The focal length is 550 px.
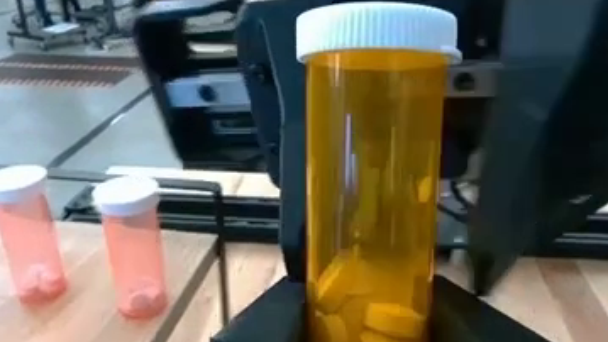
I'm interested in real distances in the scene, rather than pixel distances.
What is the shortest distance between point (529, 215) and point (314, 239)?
0.155ft

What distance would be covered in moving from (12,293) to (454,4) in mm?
245

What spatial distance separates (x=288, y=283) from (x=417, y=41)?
47 mm

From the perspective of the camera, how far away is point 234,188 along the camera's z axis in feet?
2.320

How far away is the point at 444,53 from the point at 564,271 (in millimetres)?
523

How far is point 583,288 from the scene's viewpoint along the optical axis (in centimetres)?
51.0

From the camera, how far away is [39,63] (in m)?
4.849

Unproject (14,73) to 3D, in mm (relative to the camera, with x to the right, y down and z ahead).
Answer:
(-2354, -786, 4576)

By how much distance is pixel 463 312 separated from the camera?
0.084 metres

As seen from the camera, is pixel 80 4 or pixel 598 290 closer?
pixel 598 290

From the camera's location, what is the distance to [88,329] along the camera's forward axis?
246 millimetres

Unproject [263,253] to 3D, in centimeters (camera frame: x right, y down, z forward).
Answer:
(-4.3, 8.8, 58.0)

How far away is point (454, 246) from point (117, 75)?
439.5 cm

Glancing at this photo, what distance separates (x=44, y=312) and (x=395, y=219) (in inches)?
8.85

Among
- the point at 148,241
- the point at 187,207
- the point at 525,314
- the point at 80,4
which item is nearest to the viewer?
the point at 148,241

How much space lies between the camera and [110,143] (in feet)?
10.604

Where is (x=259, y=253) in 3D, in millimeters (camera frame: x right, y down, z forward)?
(-46, 88, 580)

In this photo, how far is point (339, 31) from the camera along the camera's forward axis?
0.087 m

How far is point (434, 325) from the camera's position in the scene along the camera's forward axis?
8.9 cm

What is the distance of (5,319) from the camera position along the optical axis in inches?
9.98

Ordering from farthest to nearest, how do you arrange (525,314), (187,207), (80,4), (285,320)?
1. (80,4)
2. (187,207)
3. (525,314)
4. (285,320)

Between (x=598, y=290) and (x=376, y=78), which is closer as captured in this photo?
(x=376, y=78)

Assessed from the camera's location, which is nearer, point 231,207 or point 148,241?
point 148,241
